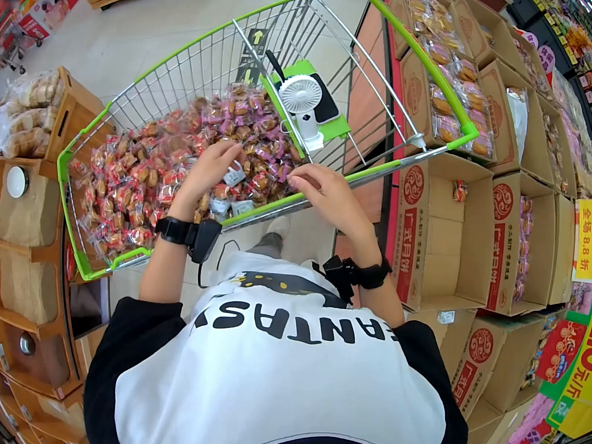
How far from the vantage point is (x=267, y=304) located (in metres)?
0.233

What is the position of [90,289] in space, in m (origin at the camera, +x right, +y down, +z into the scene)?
(-1.213, 0.415, 1.055)

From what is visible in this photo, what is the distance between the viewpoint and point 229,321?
0.204 metres

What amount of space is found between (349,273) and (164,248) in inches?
10.91

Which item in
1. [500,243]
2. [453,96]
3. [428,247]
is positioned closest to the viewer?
[453,96]

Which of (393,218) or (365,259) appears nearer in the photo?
(365,259)

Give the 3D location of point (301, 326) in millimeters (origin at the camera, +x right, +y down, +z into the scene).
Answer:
(6, 100, 222)

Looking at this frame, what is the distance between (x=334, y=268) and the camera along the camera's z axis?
14.31 inches

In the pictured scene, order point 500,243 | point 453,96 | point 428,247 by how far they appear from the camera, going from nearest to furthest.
point 453,96, point 500,243, point 428,247

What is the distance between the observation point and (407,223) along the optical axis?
0.611m

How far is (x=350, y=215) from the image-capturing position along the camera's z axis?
327mm

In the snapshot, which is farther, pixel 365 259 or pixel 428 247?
pixel 428 247

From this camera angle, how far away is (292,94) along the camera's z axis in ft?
1.500

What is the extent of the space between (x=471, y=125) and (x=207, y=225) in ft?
1.747

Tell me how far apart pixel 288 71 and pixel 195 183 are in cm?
48.5

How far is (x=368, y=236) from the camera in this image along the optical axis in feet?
1.090

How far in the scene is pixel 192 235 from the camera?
0.351 metres

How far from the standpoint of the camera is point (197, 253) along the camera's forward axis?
358 mm

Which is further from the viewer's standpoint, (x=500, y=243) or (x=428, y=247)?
(x=428, y=247)

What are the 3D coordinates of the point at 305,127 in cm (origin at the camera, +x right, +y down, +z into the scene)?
(2.2, -21.9, 54.3)

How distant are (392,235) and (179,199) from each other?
22.22 inches

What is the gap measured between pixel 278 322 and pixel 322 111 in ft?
1.790

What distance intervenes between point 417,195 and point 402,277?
218 mm
